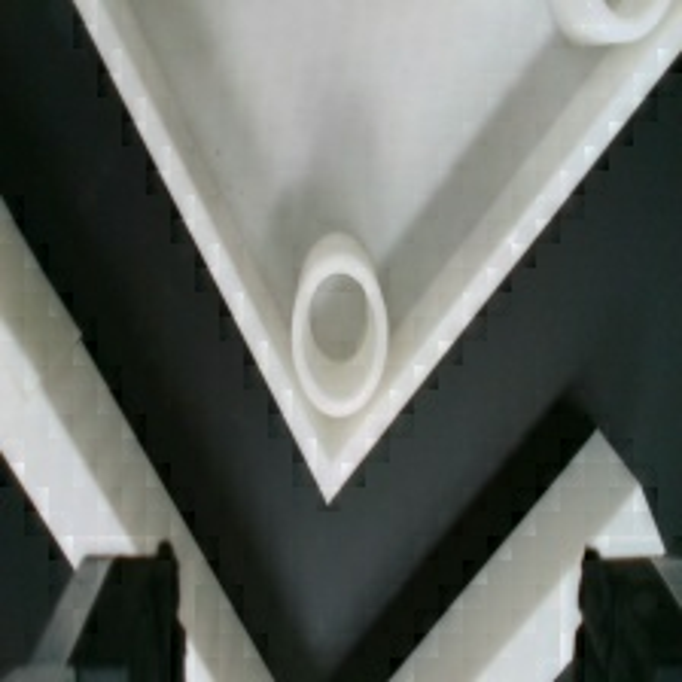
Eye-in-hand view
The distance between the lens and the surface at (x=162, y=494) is 19cm.
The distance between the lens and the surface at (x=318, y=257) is 17cm.
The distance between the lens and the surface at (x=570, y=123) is 17cm.
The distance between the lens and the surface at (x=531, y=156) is 18cm.
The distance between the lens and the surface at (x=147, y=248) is 18cm.
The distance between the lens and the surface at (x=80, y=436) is 17cm.
